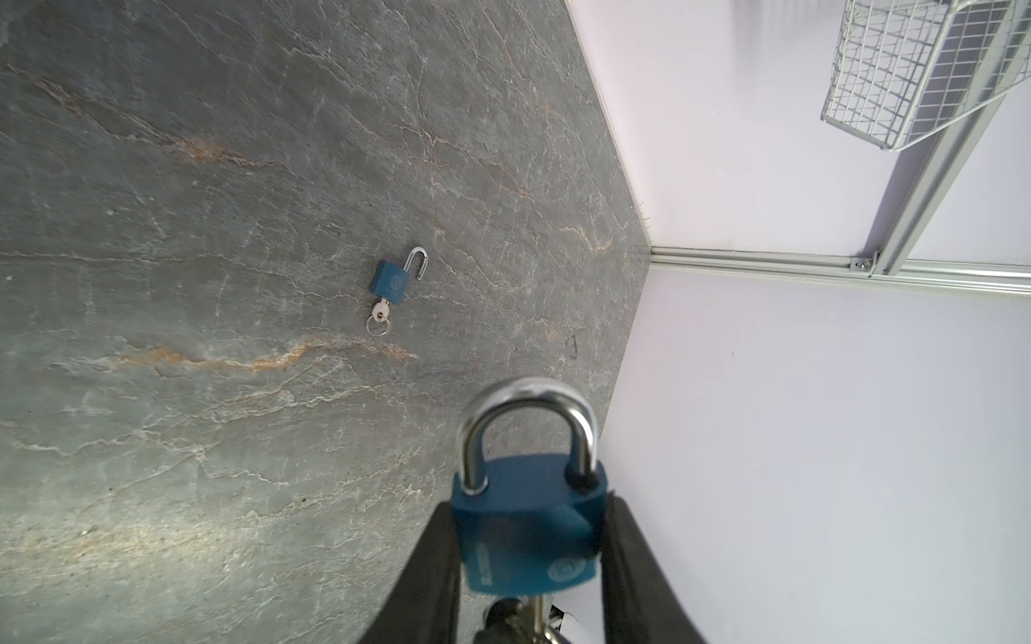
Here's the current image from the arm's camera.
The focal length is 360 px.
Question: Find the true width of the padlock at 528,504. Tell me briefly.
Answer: The physical width of the padlock at 528,504 comes out to 3.6 cm.

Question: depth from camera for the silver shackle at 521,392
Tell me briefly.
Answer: Relative to the camera, the silver shackle at 521,392 sits at a depth of 8.3 cm.

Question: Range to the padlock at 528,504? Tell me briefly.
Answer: The padlock at 528,504 lies at roughly 8.1 cm from the camera.

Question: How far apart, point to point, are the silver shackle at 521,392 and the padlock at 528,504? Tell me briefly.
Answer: Between the silver shackle at 521,392 and the padlock at 528,504, the distance is 2.3 cm.

